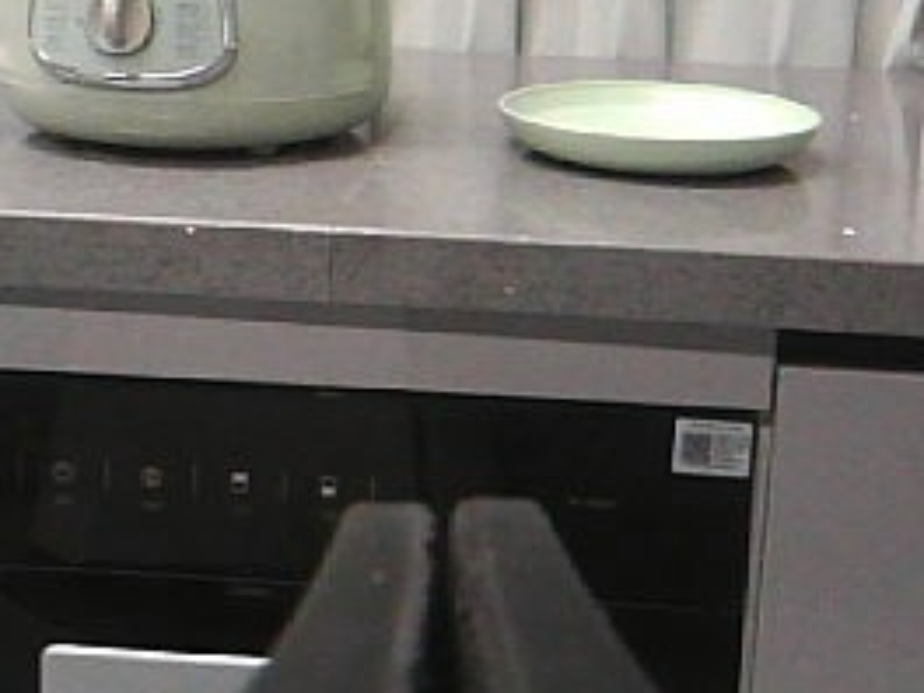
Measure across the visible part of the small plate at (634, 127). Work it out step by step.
Physical size ~ 17.8 cm
Edge pixels: (512, 127), (817, 127)
Size in the image = 817 - 512 = 305 px
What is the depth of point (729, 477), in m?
0.90
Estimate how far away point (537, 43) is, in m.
1.49
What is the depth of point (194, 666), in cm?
95.0
